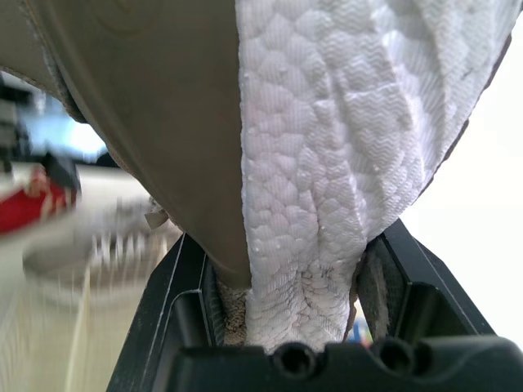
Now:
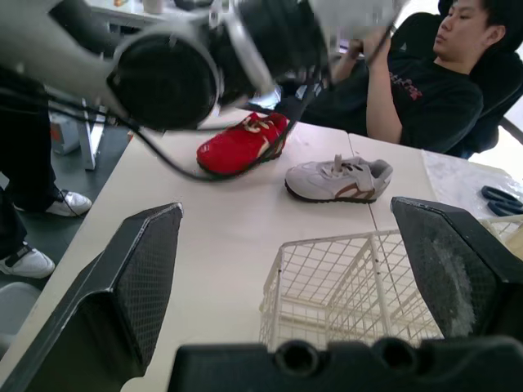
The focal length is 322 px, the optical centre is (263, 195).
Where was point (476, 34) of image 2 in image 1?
hidden
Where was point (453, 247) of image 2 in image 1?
on the gripper
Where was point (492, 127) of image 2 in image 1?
hidden
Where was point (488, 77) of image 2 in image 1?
hidden
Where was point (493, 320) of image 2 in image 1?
on the gripper
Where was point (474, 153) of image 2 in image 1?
hidden
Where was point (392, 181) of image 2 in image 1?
hidden
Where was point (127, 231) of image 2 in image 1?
on the gripper
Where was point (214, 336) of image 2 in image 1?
out of view
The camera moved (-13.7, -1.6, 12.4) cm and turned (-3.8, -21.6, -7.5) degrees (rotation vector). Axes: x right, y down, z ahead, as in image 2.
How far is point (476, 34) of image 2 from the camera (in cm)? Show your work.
Same point in image 1: hidden, so can't triangulate
Depth by eye ~ 83.8 cm
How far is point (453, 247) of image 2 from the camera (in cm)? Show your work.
Same point in image 1: it moves with the camera, so can't triangulate
Depth by eye ~ 7.0 cm
